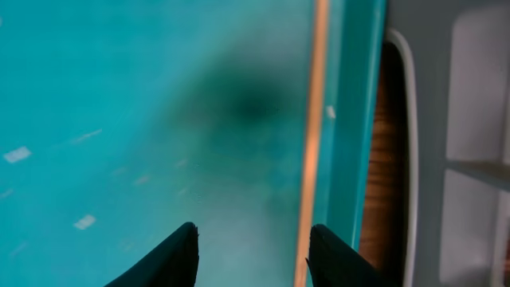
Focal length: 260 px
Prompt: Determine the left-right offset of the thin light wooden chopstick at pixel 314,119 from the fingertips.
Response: 0.033 metres to the right.

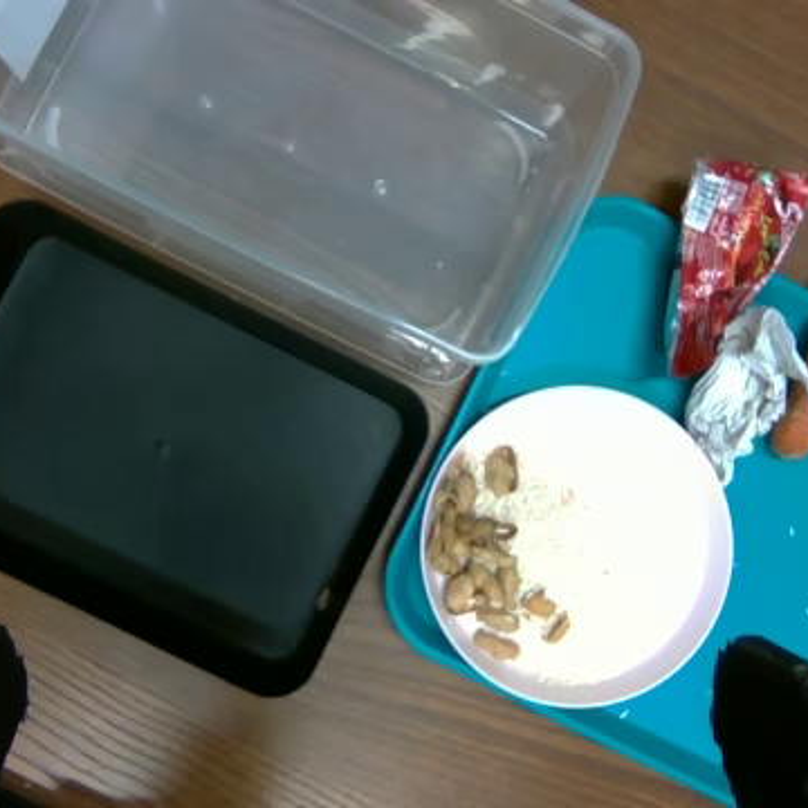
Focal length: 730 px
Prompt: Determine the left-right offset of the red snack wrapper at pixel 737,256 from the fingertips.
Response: 0.216 metres to the right.

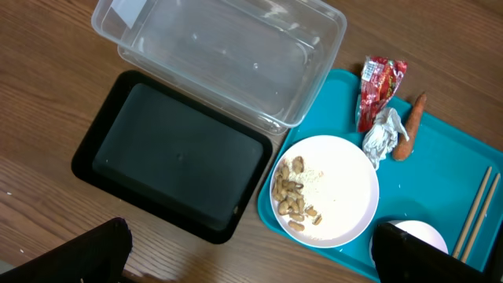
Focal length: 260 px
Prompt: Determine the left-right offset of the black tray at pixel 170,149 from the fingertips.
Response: 0.138 metres to the left.

